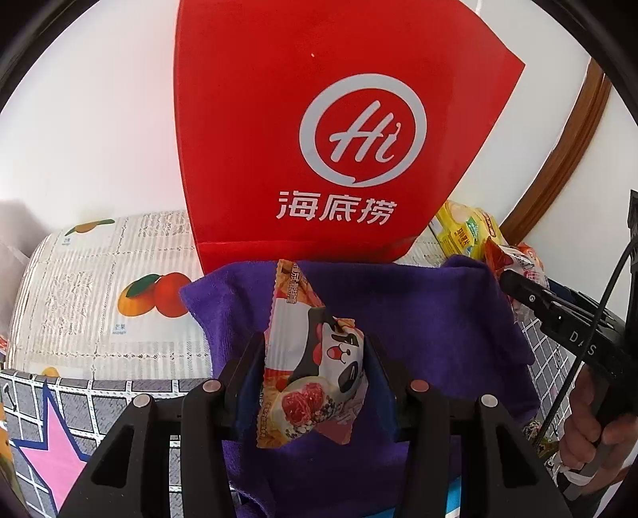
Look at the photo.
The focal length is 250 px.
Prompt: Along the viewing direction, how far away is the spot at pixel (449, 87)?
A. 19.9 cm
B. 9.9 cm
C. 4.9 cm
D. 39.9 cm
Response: B

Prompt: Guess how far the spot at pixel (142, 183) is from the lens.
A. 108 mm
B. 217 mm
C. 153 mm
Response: B

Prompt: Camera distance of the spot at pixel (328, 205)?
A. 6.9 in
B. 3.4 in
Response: A

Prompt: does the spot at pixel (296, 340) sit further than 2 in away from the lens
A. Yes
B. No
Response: A

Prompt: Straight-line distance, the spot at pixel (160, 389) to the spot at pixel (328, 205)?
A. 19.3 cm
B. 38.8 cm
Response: A

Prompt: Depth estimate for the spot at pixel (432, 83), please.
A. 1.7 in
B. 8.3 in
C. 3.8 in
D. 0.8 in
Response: C

